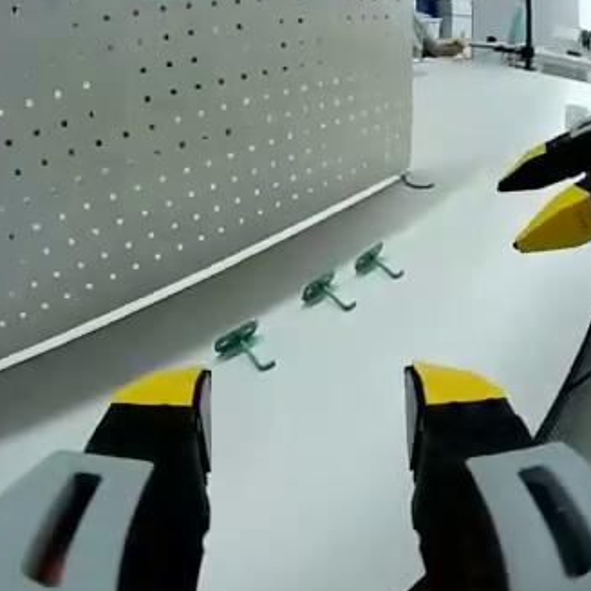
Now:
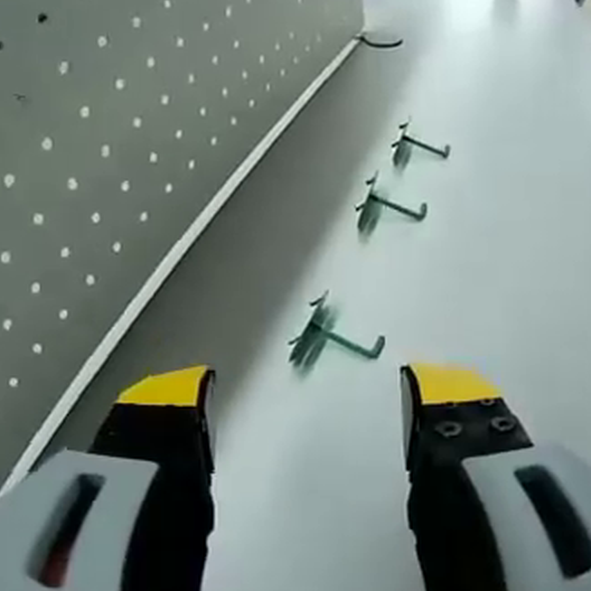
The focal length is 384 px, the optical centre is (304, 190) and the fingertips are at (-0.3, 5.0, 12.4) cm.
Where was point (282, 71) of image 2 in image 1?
[310, 189]
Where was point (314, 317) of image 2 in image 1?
[241, 334]
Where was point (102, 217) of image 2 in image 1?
[132, 246]
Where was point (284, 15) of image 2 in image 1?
[322, 148]
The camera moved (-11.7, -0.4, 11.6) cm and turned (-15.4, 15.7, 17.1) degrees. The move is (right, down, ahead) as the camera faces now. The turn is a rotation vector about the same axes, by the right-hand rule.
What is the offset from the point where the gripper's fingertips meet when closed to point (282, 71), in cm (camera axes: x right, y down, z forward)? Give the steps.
In image 1: (310, 189)
Lens distortion: small
Without the rotation = (310, 189) rotated by (15.4, -15.7, -17.1) degrees = (185, 97)
Shift in x = 185 - 282 = -97 px
Pixels from centre = 185 - 304 = -119 px
Depth = (focal length * move right - pixels from centre * move ahead) / shift = (384 * (-11.7) - (-119) * 11.6) / (-97) = (-4492.8 - (-1380.4)) / (-97) = -3112.4 / (-97) = 32.1 cm
Right of the camera ~ -1.8 cm
Down from the camera ~ -10.3 cm
Offset = (right, down, depth) - fingertips = (-1.8, -10.3, 32.1) - (-0.3, 5.0, 12.4) = (-1.5, -15.3, 19.7) cm
Between the fingers? no
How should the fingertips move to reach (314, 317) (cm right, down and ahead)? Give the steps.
In image 1: (241, 334)
Lens distortion: small
Without the rotation = (241, 334) rotated by (15.4, -15.7, -17.1) degrees = (166, 259)
Shift in x = 166 - 314 = -148 px
Pixels from centre = 166 - 304 = -138 px
Depth = (focal length * move right - pixels from centre * move ahead) / shift = (384 * (-11.7) - (-138) * 11.6) / (-148) = (-4492.8 - (-1600.8)) / (-148) = -2892 / (-148) = 19.5 cm
Right of the camera ~ 0.5 cm
Down from the camera ~ 6.7 cm
Offset = (right, down, depth) - fingertips = (0.5, 6.7, 19.5) - (-0.3, 5.0, 12.4) = (0.8, 1.7, 7.1) cm
Between the fingers? no
